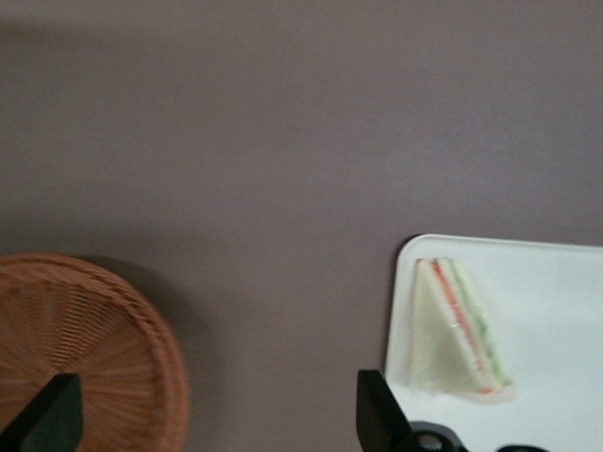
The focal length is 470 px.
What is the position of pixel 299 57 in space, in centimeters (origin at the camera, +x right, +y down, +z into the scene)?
(-0.2, -17.9, 49.7)

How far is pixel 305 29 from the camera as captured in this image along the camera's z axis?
1.626 ft

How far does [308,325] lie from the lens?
20.52 inches

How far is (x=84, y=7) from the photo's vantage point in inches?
18.86

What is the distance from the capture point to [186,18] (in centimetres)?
48.7

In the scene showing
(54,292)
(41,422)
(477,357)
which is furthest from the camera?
(477,357)

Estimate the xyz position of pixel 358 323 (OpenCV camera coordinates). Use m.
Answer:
(0.062, 0.108, 0.524)

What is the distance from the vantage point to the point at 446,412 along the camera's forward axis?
536 millimetres

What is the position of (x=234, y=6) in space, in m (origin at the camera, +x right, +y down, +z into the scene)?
(-0.071, -0.231, 0.489)

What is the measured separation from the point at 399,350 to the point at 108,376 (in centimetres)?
31.9

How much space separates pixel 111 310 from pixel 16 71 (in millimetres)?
273

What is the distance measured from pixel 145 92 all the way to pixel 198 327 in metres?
0.26

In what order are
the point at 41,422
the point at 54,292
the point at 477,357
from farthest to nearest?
the point at 477,357
the point at 54,292
the point at 41,422

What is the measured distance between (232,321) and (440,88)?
0.34m

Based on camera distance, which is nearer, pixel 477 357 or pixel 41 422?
pixel 41 422

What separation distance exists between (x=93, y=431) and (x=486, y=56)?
590 mm

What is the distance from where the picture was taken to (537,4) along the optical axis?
1.670 ft

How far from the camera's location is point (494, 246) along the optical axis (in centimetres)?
52.5

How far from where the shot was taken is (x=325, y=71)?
0.50 m

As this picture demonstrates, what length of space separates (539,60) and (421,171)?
0.17 m

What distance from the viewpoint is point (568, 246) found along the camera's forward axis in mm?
531

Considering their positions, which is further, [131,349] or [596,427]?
[596,427]
